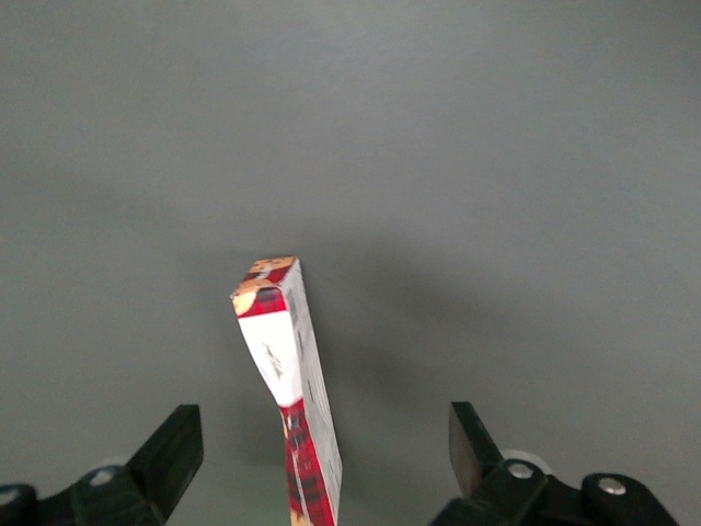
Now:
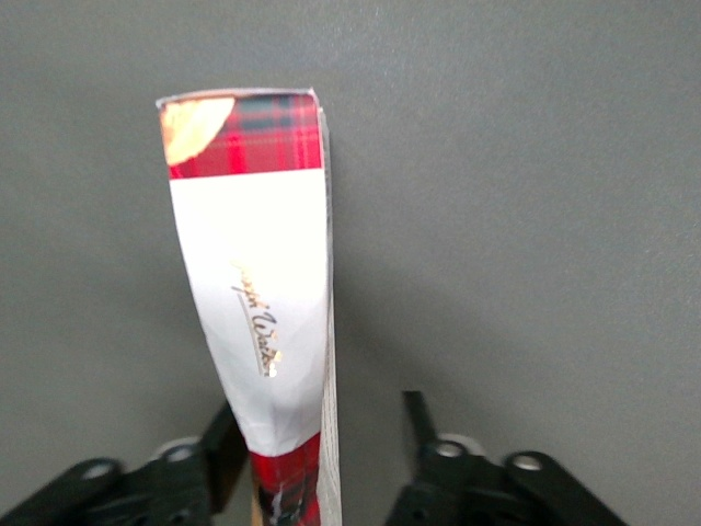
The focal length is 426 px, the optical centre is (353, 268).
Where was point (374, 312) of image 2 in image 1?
[332, 336]
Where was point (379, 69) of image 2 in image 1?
[315, 227]
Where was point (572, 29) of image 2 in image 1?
[402, 199]
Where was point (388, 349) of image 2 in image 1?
[342, 352]
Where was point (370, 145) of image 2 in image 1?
[317, 261]
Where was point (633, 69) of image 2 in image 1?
[434, 213]
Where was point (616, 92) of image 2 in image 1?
[428, 224]
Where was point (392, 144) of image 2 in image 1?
[327, 259]
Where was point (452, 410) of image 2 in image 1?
[379, 378]
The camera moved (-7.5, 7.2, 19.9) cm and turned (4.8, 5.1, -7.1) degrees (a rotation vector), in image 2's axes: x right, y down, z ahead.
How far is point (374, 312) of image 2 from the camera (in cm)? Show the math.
In image 1: (332, 336)
Lens distortion: small
With the camera's turn undone = (332, 336) rotated by (-4.8, -5.1, 7.1) degrees = (282, 368)
Parallax in x = 282 − 374 = -92 px
Pixels from centre = 282 − 353 = -71 px
Depth = (focal length × move right − pixels from centre × move ahead) / parallax = (426 × (-7.5) − (-71) × 19.9) / (-92) = (-3195 − (-1412.9)) / (-92) = -1782.1 / (-92) = 19.4 cm
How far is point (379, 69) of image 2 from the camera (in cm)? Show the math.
In image 1: (315, 227)
Lens distortion: small
With the camera's turn undone = (315, 227) rotated by (-4.8, -5.1, 7.1) degrees = (280, 256)
Parallax in y = 256 − 69 = 187 px
Pixels from centre = 256 − 268 = -12 px
Depth = (focal length × move down − pixels from centre × move ahead) / parallax = (426 × 7.2 − (-12) × 19.9) / 187 = (3067.2 − (-238.8)) / 187 = 3306 / 187 = 17.7 cm
